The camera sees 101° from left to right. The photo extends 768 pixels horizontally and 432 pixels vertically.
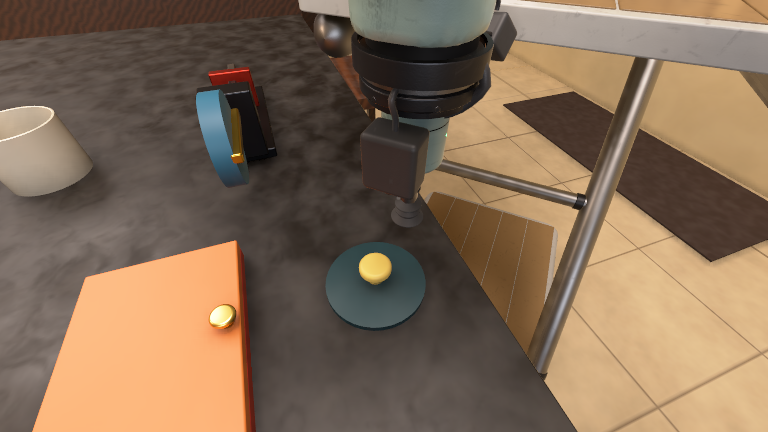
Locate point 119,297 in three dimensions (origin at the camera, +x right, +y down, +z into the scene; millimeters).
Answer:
(-226, 70, 274)

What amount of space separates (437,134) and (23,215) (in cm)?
49.9

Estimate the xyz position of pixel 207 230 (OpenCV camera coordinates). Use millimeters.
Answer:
(-199, 16, 362)

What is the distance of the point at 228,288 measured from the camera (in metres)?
0.28

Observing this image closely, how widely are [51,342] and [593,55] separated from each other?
2817 millimetres

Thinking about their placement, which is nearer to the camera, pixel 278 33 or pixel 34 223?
pixel 34 223

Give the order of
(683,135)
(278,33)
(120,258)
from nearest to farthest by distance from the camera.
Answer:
(120,258) → (278,33) → (683,135)

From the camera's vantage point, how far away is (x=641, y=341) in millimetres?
1046

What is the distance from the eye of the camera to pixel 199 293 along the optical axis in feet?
0.91

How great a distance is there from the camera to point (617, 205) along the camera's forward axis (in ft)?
4.92

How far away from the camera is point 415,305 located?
29.0 cm

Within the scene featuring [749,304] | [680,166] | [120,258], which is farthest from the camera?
[680,166]

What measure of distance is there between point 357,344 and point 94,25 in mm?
2904

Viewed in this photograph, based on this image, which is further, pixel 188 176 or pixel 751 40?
pixel 188 176

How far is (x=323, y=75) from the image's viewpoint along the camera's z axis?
668 millimetres

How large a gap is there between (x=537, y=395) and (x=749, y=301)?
150.5cm

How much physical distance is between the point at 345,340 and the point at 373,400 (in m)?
0.05

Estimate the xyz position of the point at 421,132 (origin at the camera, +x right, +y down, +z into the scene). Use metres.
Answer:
(0.019, -0.043, 0.164)

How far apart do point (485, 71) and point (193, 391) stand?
0.27m

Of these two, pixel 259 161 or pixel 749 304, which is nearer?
pixel 259 161

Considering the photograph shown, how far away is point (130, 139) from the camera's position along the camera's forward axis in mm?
495

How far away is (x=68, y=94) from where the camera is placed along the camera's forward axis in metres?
0.60

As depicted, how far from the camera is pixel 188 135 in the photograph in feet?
1.65
